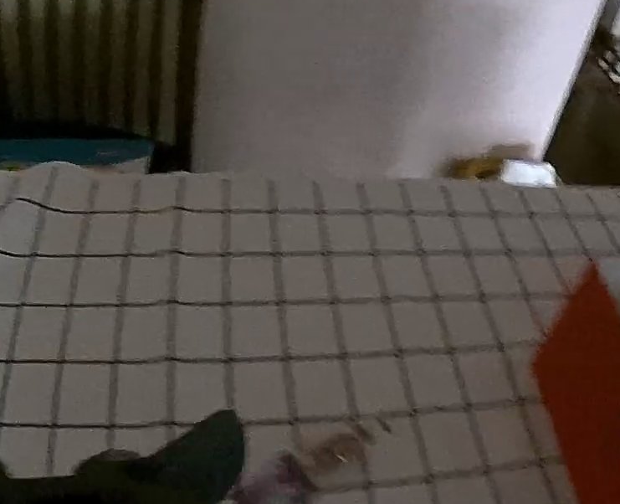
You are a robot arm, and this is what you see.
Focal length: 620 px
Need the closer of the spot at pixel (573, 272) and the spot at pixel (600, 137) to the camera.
spot at pixel (573, 272)
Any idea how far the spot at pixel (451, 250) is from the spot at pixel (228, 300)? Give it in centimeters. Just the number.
18.4
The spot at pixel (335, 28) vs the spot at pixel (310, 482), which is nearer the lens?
spot at pixel (310, 482)
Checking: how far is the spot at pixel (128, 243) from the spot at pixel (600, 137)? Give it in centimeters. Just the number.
210.3
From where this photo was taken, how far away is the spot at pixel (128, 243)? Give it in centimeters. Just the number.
46.8
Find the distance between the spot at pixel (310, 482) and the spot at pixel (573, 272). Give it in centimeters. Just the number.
29.3
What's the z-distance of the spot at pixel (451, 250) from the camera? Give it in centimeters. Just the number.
49.6
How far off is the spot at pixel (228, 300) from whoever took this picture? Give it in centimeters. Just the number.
43.9
